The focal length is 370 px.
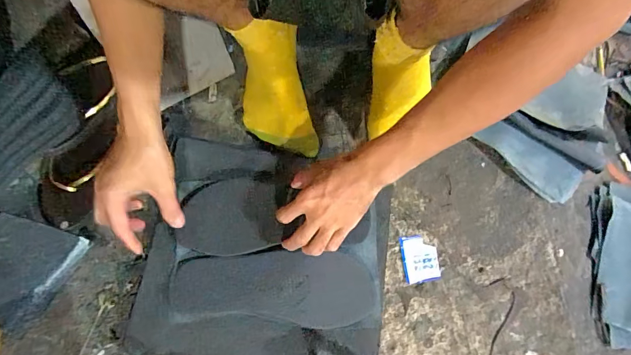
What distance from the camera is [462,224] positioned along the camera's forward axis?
1.734ft

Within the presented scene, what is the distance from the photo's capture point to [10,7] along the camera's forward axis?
64.2cm

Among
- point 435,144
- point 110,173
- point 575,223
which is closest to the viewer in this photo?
point 435,144

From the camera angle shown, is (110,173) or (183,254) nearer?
(110,173)

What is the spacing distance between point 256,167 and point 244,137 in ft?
0.184

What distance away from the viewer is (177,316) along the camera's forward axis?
487 millimetres

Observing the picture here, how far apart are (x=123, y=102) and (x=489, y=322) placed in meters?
0.532

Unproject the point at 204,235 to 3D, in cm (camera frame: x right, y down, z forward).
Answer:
(-15.2, 8.0, 51.2)

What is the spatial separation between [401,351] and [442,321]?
70mm

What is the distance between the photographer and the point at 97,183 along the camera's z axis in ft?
1.374

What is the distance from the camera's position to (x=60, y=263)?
0.518m

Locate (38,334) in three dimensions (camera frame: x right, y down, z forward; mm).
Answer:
(-372, 212, 502)

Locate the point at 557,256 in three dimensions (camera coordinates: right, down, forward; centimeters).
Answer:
(34.5, 11.2, 51.6)

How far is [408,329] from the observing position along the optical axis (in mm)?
505

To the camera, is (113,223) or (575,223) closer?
(113,223)

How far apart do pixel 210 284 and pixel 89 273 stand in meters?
0.181

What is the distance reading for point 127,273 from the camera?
1.725ft

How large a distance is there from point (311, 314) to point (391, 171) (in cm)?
21.9

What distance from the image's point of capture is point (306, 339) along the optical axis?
474 mm

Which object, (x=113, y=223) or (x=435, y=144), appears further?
(x=113, y=223)

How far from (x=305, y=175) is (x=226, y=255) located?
0.152m

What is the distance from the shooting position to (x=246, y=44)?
19.09 inches

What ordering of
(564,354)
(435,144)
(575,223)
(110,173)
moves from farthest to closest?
(575,223)
(564,354)
(110,173)
(435,144)
